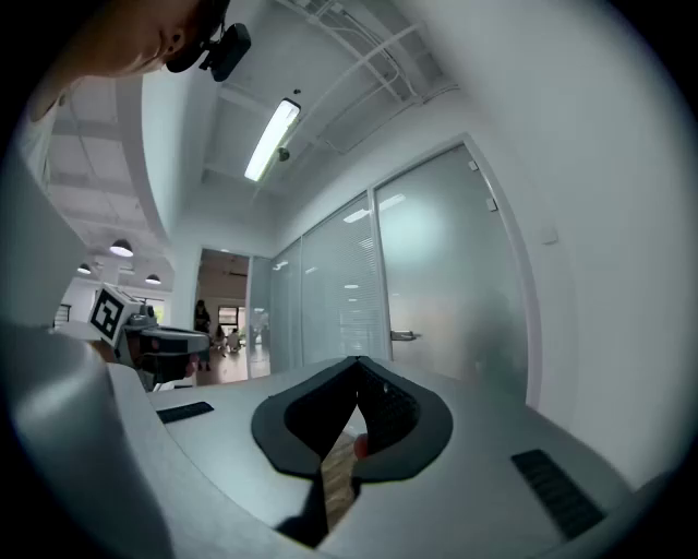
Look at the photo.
**Question:** Depth of the point at [279, 370] from the viewer?
[A] 2.10 metres
[B] 3.55 metres
**Answer:** [A] 2.10 metres

**Question:** Depth of the point at [389, 242] from the viewer?
[A] 2.07 metres
[B] 0.73 metres
[C] 0.43 metres
[D] 1.23 metres
**Answer:** [D] 1.23 metres

**Question:** Depth of the handle @ [402, 337] from the viewer?
[A] 0.25 metres
[B] 1.04 metres
[C] 2.14 metres
[D] 0.51 metres
**Answer:** [B] 1.04 metres

**Question:** Depth of the point at [329, 150] from the viewer?
[A] 4.90 metres
[B] 1.21 metres
[C] 1.93 metres
[D] 3.08 metres
**Answer:** [C] 1.93 metres

**Question:** Depth of the point at [205, 215] from the viewer?
[A] 16.68 metres
[B] 4.08 metres
[C] 2.02 metres
[D] 8.25 metres
**Answer:** [C] 2.02 metres

